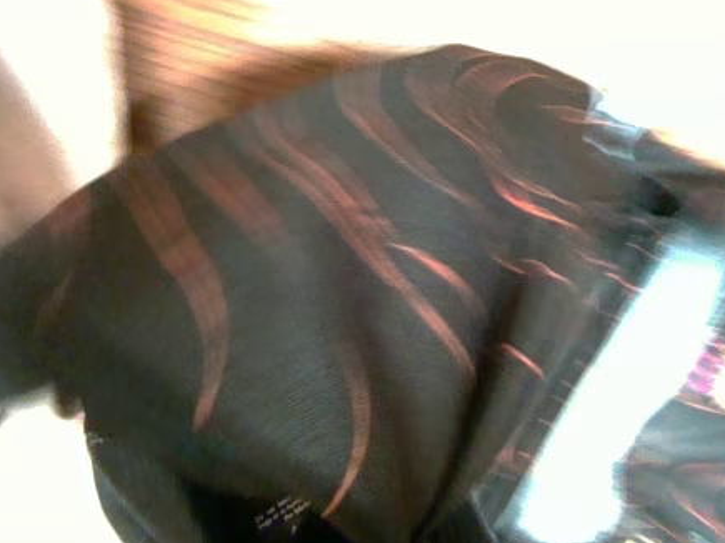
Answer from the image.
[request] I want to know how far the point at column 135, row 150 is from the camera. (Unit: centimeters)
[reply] About 18 centimeters.
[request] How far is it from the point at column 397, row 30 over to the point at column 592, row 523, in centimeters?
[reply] About 25 centimeters.
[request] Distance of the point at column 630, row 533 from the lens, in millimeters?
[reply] About 272 millimeters.
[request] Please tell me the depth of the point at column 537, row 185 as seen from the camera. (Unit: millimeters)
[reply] About 195 millimeters.
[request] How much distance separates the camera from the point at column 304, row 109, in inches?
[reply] About 7 inches.
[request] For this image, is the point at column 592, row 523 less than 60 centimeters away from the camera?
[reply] Yes.
